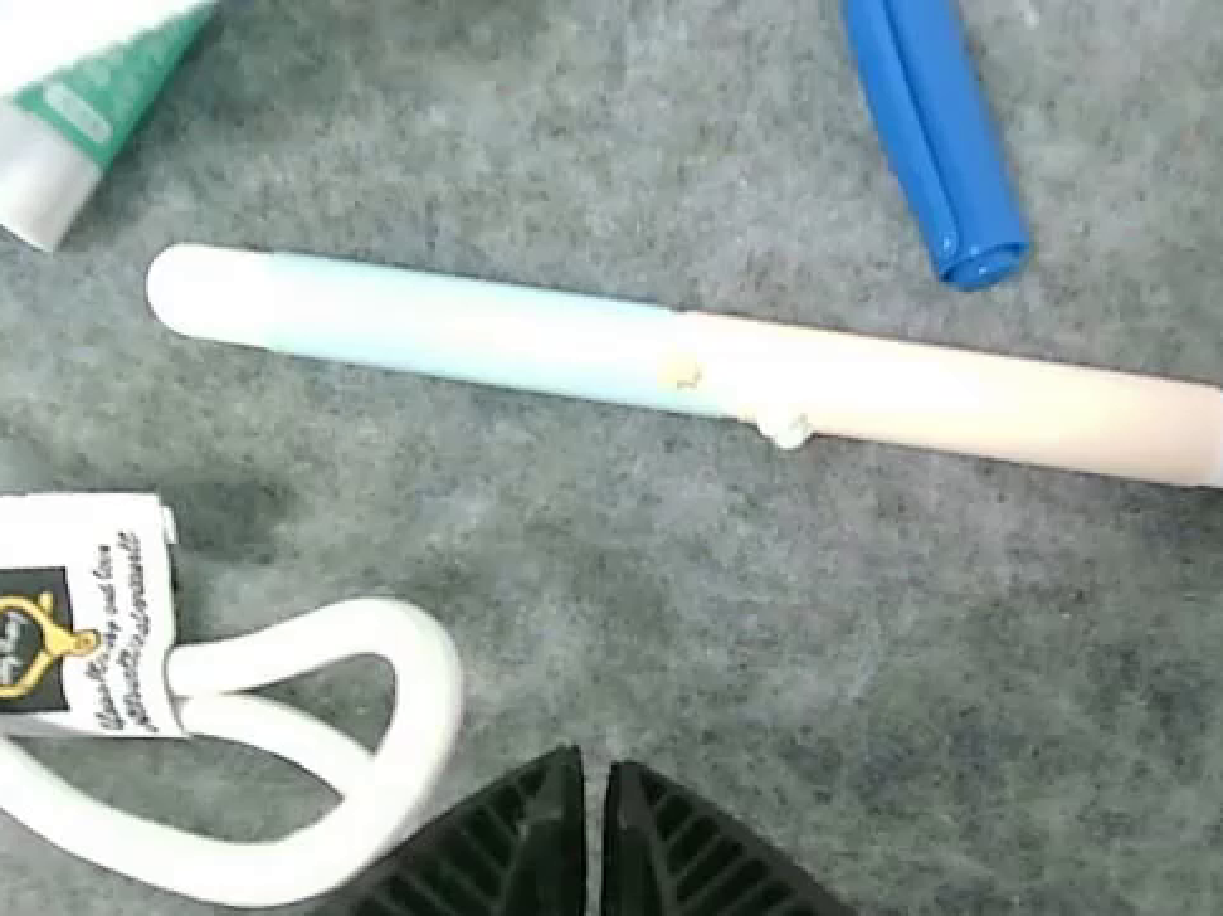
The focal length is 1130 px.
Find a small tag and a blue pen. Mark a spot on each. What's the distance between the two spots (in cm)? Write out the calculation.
Small tag: pixel (56, 650), depth ~ 14.2 cm
Blue pen: pixel (939, 139), depth ~ 13.8 cm
Difference in the image plane ~ 12.6 cm
Depth difference = 14.2 - 13.8 = 0.4 cm
Straight-line distance = sqrt(difference in the image plane**2 + depth difference**2) = sqrt(12.6**2 + 0.4**2) = 12.6 cm
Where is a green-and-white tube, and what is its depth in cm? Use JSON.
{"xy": [56, 114], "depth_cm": 13.8}
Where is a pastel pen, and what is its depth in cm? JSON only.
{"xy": [733, 376], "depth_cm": 13.7}
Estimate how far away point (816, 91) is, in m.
0.144
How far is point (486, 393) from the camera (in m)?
0.147
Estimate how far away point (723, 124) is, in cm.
14.4
